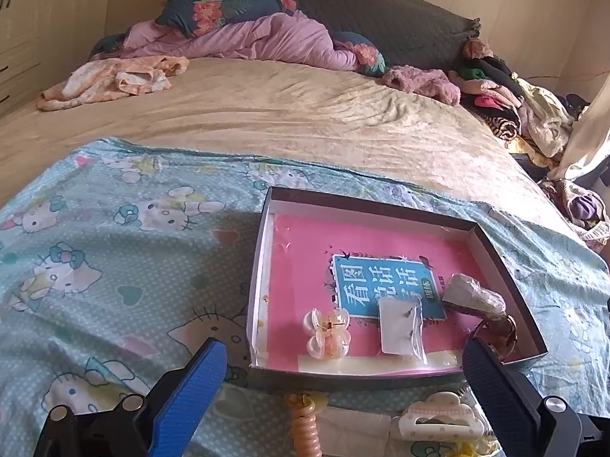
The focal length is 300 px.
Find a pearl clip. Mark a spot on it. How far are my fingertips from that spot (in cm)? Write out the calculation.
Where the fingertips would meet: at (341, 339), depth ≈ 13.1 cm
Pearl clip: at (327, 333), depth ≈ 23.1 cm
Ahead = object depth - fingertip depth = 23.1 - 13.1 = 10.0 cm
Right of the fingertips ≈ -1.1 cm
Down from the fingertips ≈ 2.2 cm
Straight-line distance = √(ahead² + right² + down²) = √(10.0² + (-1.1)² + 2.2²) = 10.3 cm
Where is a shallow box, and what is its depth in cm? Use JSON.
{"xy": [394, 217], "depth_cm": 39.0}
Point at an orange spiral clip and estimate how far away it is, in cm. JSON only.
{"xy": [308, 442], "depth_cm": 17.7}
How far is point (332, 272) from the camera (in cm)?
31.5
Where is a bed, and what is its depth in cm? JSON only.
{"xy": [270, 111], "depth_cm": 62.9}
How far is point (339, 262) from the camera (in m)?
0.330
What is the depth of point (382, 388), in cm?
22.9
